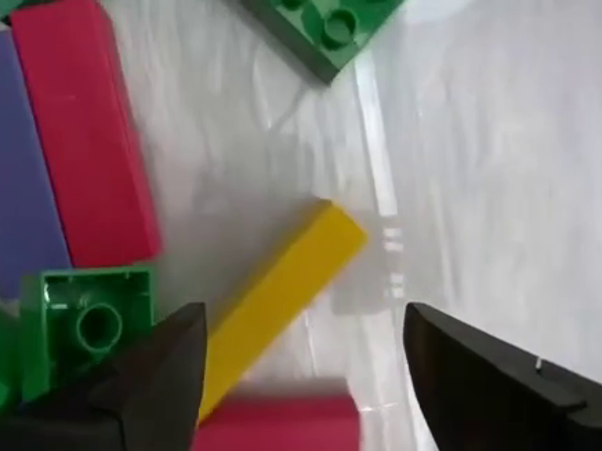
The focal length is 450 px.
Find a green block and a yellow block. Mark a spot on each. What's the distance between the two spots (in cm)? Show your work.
Green block: at (86, 308), depth ≈ 11.6 cm
Yellow block: at (325, 246), depth ≈ 12.4 cm
Difference in the image plane ≈ 6.5 cm
Depth difference = 12.4 − 11.6 = 0.8 cm
Total distance = √(difference in the image plane² + depth difference²) = √(6.5² + 0.8²) = 6.5 cm
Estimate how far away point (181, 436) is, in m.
0.08
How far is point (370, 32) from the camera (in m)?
0.12
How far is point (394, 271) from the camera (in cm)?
15.0
